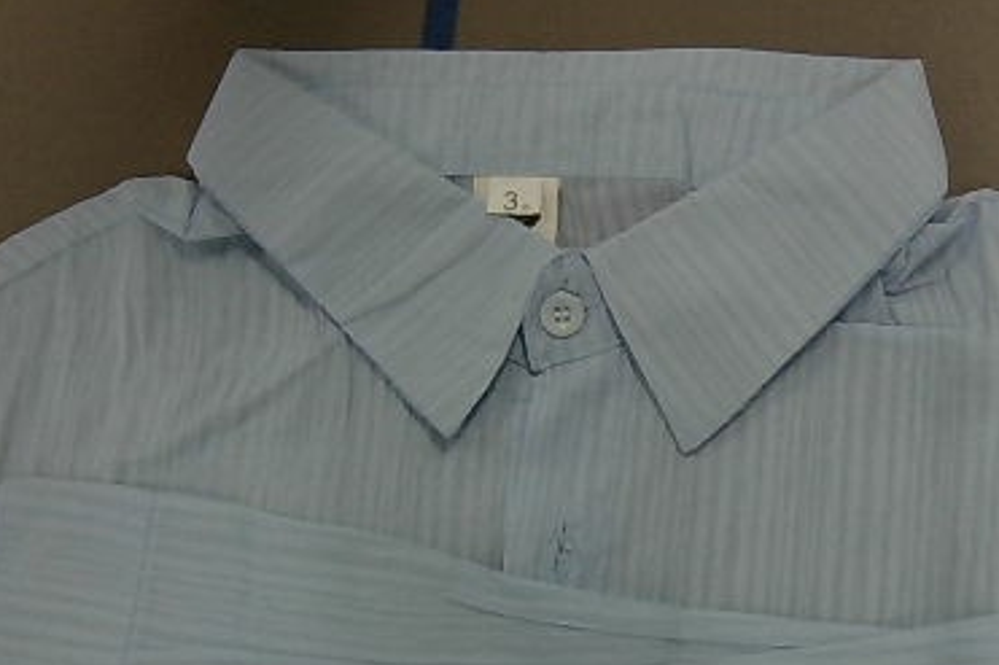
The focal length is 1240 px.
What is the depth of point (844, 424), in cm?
33.4
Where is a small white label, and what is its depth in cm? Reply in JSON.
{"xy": [529, 200], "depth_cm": 35.6}
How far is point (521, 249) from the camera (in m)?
0.353
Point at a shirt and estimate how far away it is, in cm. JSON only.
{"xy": [803, 391], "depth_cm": 33.7}
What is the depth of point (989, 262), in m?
0.334
